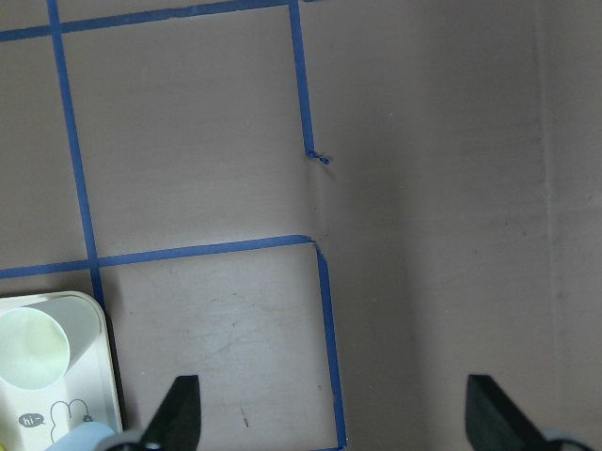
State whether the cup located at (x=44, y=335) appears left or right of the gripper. left
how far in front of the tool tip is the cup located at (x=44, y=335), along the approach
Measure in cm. 29.4
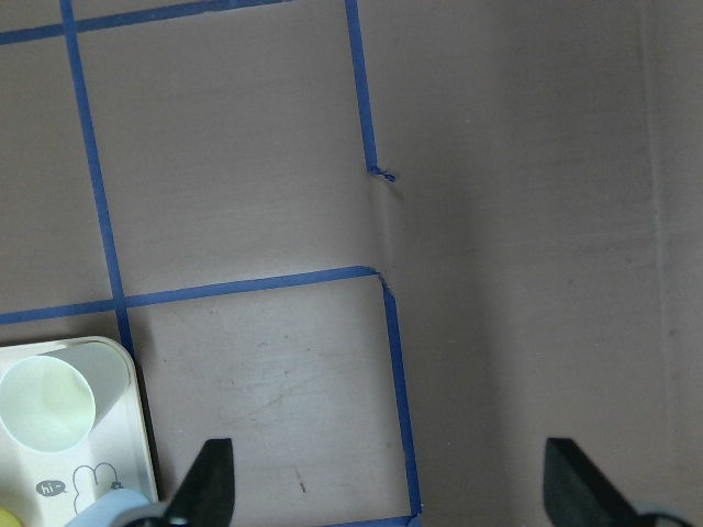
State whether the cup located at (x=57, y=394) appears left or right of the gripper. left
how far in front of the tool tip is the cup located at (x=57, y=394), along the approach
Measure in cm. 29.2
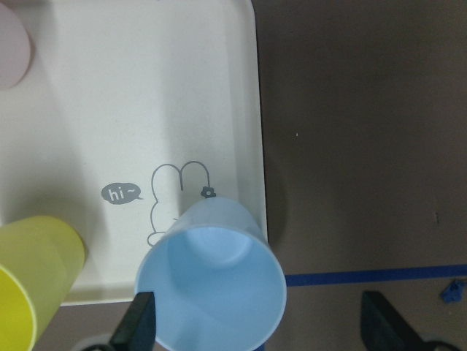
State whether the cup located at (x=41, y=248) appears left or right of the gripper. left
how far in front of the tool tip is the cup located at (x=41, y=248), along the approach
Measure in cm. 4.1
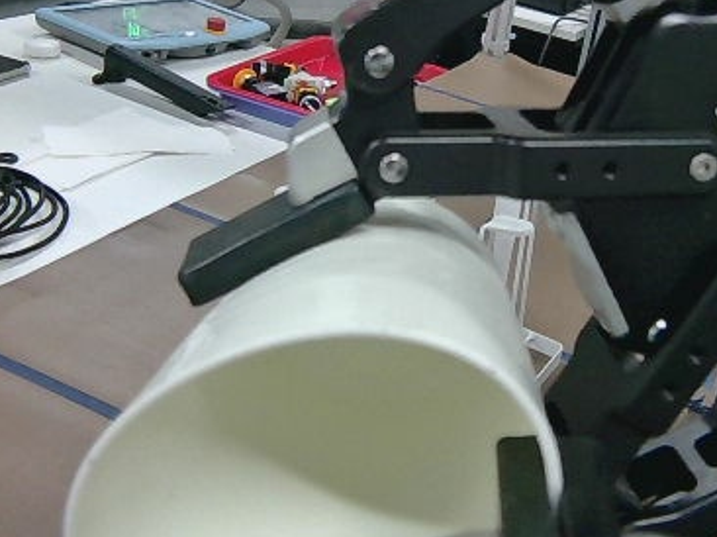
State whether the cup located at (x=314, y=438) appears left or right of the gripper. left
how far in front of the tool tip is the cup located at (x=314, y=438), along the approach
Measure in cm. 2.5
